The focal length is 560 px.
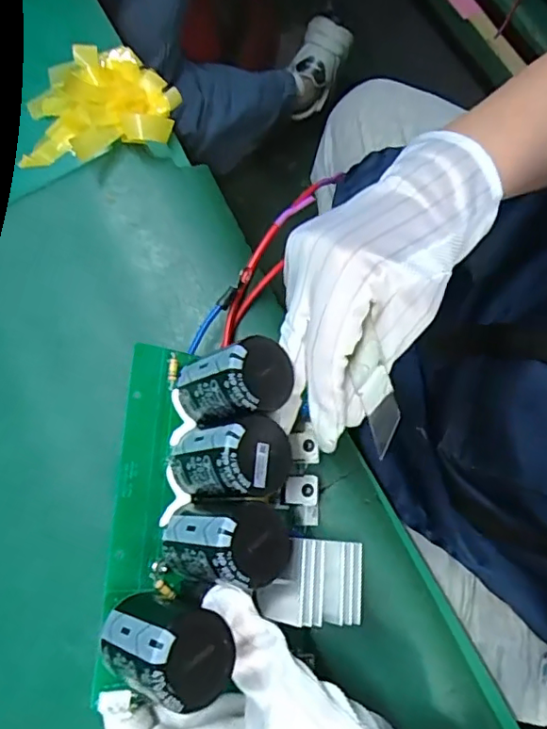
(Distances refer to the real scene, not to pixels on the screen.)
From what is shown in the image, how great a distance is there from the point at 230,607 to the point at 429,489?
24.6 cm

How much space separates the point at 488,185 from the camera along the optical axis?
27.5 cm

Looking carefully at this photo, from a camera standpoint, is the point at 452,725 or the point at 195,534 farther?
the point at 452,725

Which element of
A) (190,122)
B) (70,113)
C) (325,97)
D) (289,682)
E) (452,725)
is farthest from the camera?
(325,97)

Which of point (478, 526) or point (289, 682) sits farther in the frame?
point (478, 526)

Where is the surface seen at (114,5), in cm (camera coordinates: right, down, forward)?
(-18.9, -42.8, 66.6)

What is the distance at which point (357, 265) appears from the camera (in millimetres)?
243

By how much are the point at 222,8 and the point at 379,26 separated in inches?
13.27

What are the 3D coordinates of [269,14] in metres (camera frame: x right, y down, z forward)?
(-0.008, -0.695, 1.110)

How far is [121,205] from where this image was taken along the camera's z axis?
35.8cm

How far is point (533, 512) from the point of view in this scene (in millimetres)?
377

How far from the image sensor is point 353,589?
0.256 metres

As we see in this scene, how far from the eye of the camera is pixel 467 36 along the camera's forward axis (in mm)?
1041

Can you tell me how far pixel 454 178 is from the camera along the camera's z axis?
270 millimetres

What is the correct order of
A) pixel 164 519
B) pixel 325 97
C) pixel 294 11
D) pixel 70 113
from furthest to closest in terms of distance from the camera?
pixel 294 11 > pixel 325 97 > pixel 70 113 > pixel 164 519

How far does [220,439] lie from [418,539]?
0.803ft

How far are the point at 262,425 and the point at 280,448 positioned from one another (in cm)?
1.3

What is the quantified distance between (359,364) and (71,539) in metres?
0.190

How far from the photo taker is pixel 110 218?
1.170ft

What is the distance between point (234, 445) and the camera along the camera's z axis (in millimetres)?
232

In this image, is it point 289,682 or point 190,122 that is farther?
point 190,122

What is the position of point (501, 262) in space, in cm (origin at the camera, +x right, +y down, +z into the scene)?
(19.8, -8.9, 48.6)

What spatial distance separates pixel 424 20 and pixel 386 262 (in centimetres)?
114.1
